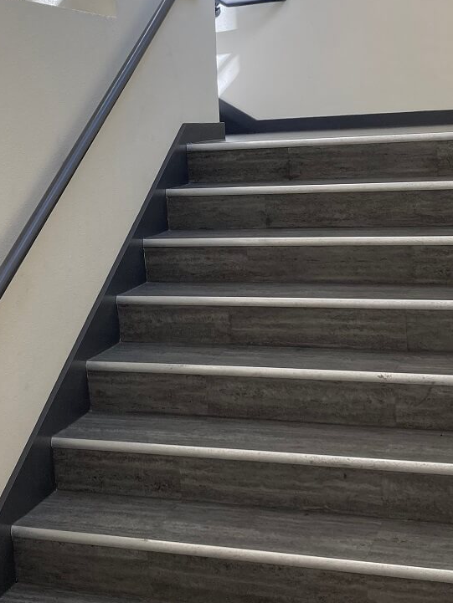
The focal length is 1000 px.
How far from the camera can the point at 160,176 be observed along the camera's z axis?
360cm

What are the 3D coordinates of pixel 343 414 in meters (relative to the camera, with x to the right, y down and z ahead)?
(0.32, 0.31, 2.84)

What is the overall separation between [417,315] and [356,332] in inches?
7.5

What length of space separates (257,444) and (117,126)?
1.16 m

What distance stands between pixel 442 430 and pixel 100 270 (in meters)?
1.14

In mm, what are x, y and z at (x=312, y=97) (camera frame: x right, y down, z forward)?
(442, -1041, 5053)

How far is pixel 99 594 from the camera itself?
264cm

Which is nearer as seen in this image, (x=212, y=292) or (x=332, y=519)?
(x=332, y=519)

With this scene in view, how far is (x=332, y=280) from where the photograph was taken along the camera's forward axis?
130 inches

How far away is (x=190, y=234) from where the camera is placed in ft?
11.7

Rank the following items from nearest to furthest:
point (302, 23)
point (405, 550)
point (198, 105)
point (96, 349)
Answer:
point (405, 550) → point (96, 349) → point (198, 105) → point (302, 23)

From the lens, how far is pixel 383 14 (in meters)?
4.86

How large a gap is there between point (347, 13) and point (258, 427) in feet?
9.07

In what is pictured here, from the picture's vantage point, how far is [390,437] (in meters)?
2.74

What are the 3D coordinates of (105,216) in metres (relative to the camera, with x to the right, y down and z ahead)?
(-0.39, -0.27, 3.20)

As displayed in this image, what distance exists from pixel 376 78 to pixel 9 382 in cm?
295

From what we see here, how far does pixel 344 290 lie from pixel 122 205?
2.57 feet

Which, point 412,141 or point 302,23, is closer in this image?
point 412,141

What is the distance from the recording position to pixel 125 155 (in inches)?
131

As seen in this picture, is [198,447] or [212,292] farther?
[212,292]

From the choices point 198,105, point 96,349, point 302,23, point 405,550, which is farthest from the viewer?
point 302,23

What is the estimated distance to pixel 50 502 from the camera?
282 cm

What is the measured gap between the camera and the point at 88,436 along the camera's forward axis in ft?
9.47
